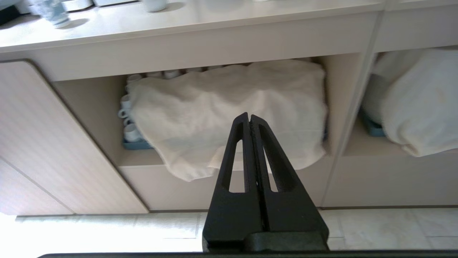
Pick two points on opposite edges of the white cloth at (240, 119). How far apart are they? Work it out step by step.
Actual size ≈ 67.3 cm
Edges: (140, 130), (326, 110)
Size in the image = √((326 - 140)² + (130 - 110)²) = 187 px
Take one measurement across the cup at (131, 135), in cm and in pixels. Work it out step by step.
Actual size ≈ 7.5 cm
Edges: (128, 124), (134, 142)
Size in the image = √((134 - 128)² + (142 - 124)²) = 19 px
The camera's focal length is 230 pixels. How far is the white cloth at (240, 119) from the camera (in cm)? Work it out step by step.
Depth = focal length × actual size / size in the image = 230 × 67.3 / 187 = 82.8 cm
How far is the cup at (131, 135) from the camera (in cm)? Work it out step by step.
Depth = focal length × actual size / size in the image = 230 × 7.5 / 19 = 90.8 cm
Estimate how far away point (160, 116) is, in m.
0.858
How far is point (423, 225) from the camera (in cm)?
99.4
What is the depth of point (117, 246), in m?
1.104
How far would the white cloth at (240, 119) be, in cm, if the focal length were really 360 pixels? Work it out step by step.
Depth = focal length × actual size / size in the image = 360 × 67.3 / 187 = 129.6 cm
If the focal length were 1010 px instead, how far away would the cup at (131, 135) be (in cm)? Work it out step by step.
Depth = focal length × actual size / size in the image = 1010 × 7.5 / 19 = 398.7 cm
